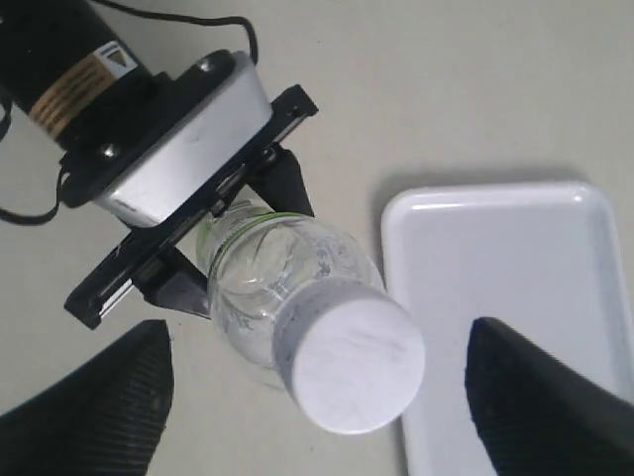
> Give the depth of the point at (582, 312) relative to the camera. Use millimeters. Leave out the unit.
409
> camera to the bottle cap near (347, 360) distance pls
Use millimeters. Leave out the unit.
127
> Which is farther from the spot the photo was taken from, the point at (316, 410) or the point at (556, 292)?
point at (556, 292)
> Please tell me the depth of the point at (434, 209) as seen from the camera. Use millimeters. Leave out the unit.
405
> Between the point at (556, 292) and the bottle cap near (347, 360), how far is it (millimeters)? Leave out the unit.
342
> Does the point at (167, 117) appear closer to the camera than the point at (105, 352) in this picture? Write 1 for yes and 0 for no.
0
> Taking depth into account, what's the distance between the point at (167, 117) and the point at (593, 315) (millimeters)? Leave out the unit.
387
